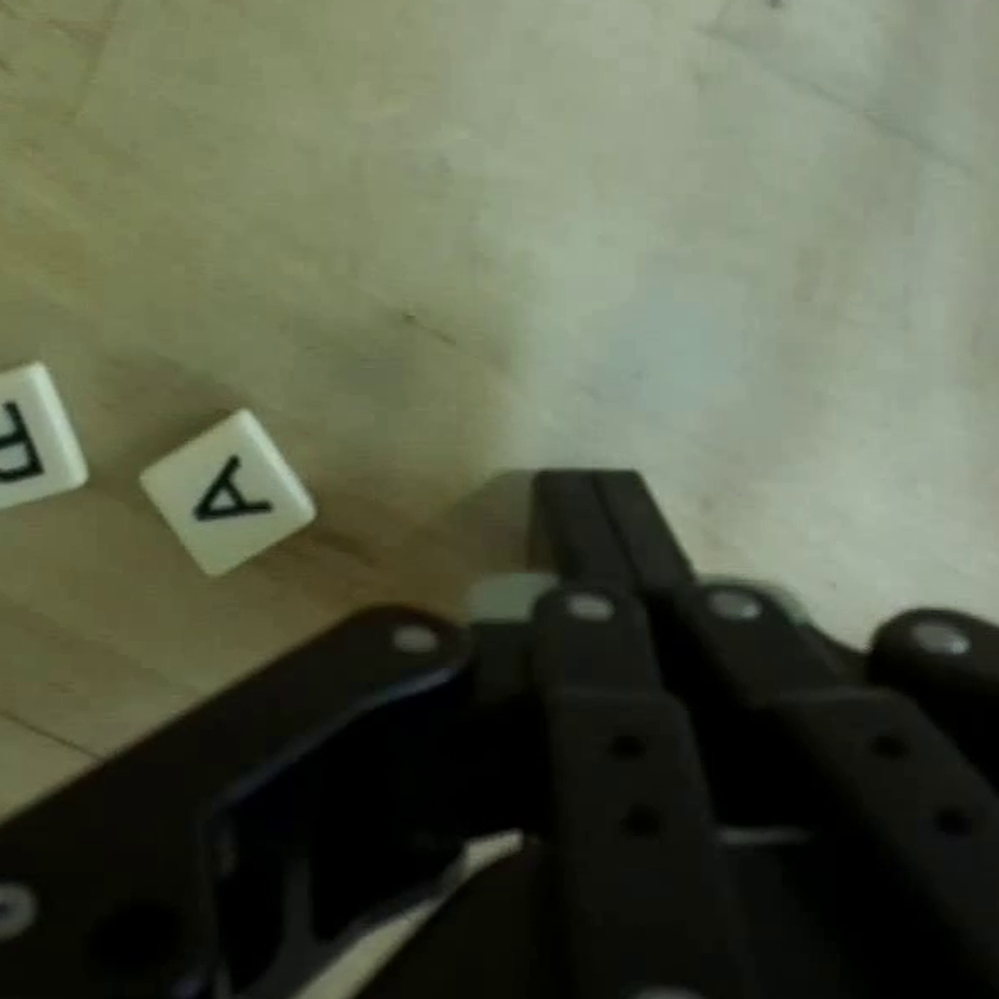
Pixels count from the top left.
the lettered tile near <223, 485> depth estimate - 17.7 centimetres
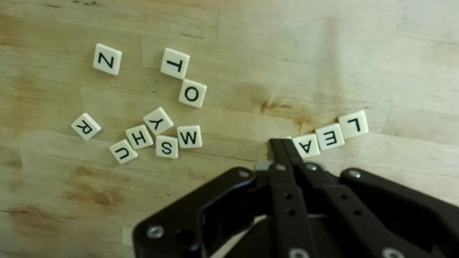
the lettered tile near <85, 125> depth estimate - 22.2 centimetres
